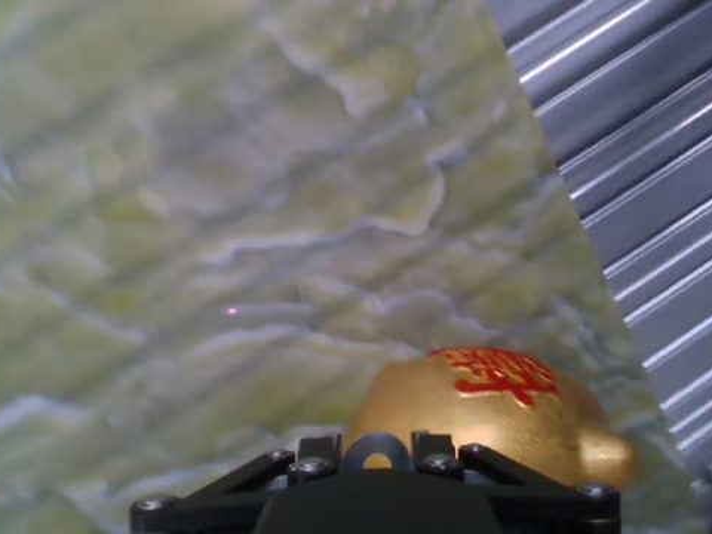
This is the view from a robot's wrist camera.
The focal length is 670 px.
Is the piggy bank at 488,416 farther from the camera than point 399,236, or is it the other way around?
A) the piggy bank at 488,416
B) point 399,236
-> B
